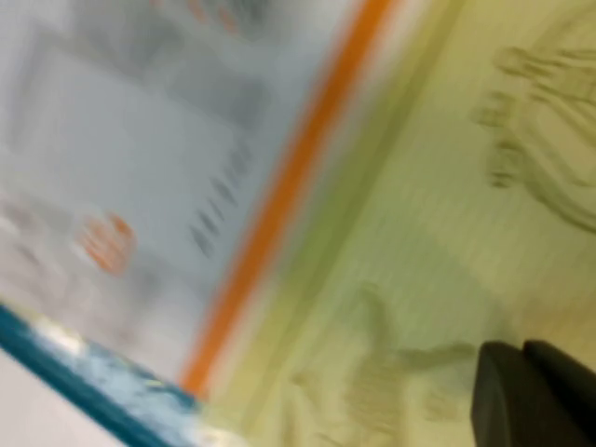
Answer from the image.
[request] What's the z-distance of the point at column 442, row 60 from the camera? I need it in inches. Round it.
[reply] about 5 inches
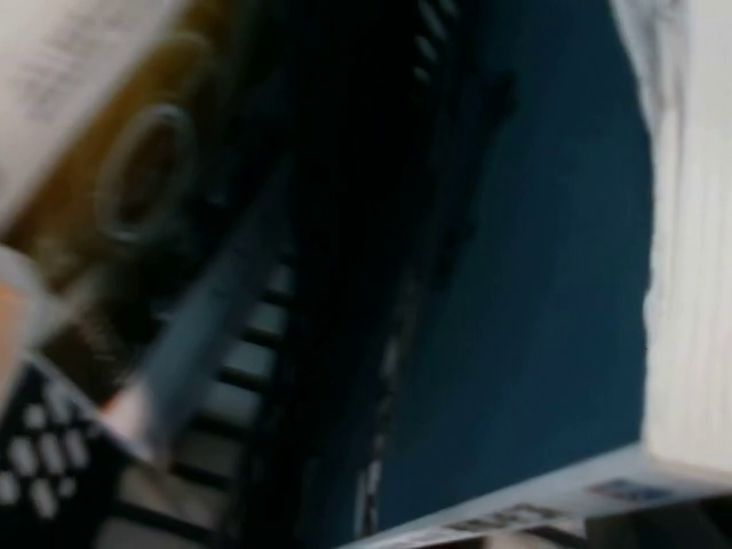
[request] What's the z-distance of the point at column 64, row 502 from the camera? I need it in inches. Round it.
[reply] about 11 inches
